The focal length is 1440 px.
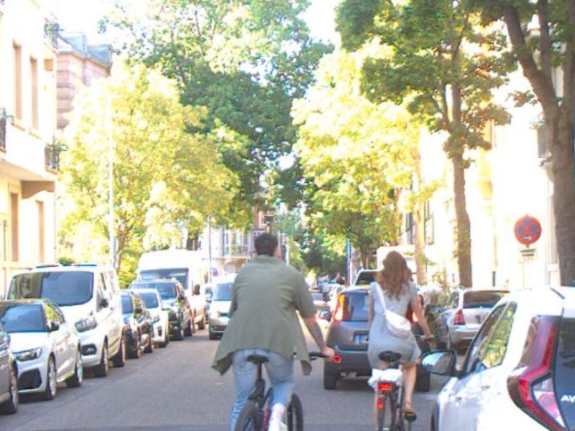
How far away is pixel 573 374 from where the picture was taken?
633cm

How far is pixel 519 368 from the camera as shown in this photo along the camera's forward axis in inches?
262

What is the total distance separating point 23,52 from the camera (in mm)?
36799

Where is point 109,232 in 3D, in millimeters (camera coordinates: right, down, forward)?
(-8059, 753, 65407)

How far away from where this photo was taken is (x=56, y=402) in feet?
66.5

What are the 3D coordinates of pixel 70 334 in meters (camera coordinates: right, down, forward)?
(-3.41, 1.78, 22.57)

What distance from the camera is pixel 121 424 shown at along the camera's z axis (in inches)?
645

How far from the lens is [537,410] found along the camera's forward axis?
21.0ft

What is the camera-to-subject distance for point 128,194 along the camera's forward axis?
63.5 m

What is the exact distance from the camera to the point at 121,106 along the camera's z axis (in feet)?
208

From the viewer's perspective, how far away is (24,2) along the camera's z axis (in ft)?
122

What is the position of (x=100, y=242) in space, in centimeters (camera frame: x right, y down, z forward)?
(-887, 123, 6846)
